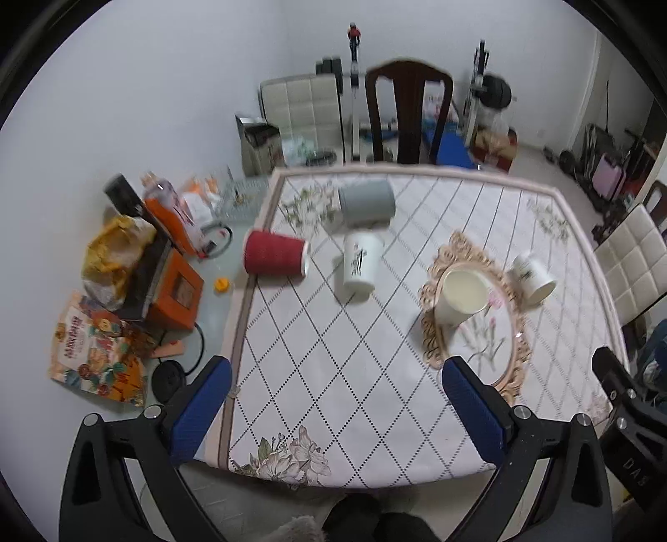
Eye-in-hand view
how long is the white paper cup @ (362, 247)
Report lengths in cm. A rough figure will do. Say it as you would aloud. ten centimetres
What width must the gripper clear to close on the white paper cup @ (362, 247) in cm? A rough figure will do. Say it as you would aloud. six centimetres
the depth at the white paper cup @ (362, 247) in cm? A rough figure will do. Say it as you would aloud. forty-one centimetres
